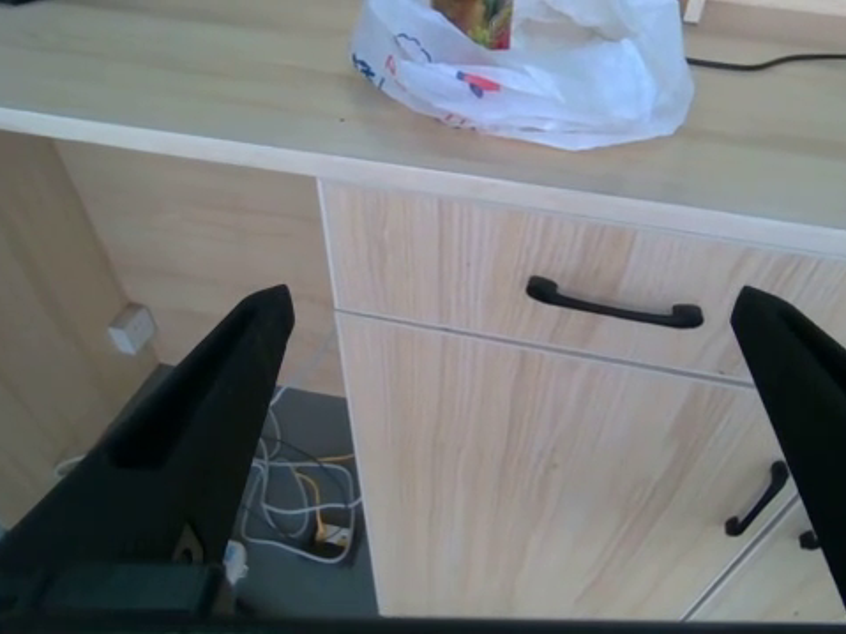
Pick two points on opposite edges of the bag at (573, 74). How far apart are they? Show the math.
True size ≈ 24.5 cm
Endpoints: (362, 74), (689, 74)
Size in pixels = 689 - 362 = 327 px
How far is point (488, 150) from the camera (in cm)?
41.0
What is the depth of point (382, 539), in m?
0.791
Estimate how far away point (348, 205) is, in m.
0.421
